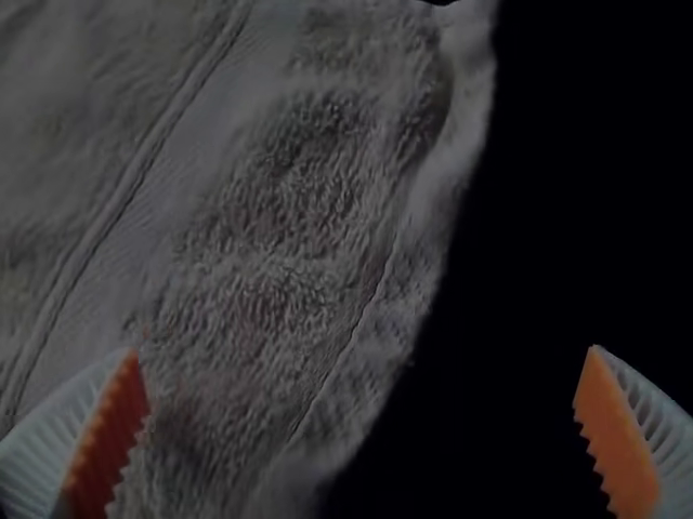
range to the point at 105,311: 13 centimetres
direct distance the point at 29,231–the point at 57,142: 3 centimetres
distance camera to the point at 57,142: 15 centimetres
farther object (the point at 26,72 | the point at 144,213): the point at 26,72
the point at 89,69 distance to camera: 16 centimetres
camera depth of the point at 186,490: 11 centimetres
